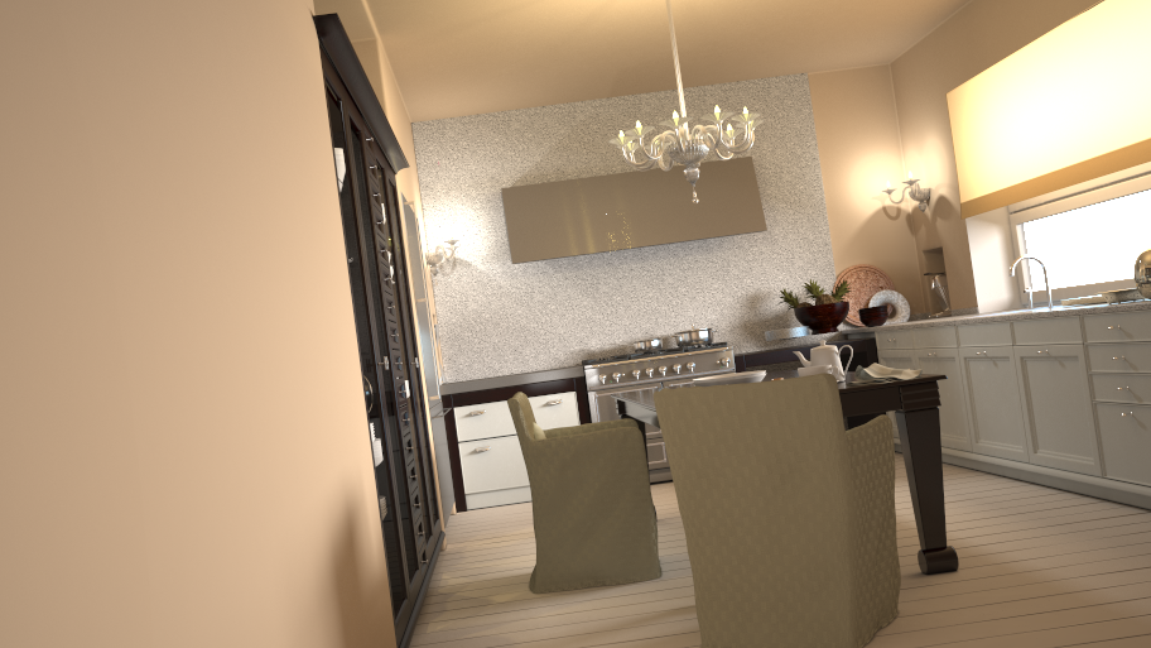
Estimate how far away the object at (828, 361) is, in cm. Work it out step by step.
Edges: (794, 354), (853, 355)
Actual span ≈ 21.4 cm
Apparent span = √((853 − 794)² + (355 − 354)²) = 59 px
Focal length ≈ 1120 px
Distance = focal length × actual span ÷ apparent span = 1120 × 21.4 ÷ 59 = 406.2 cm
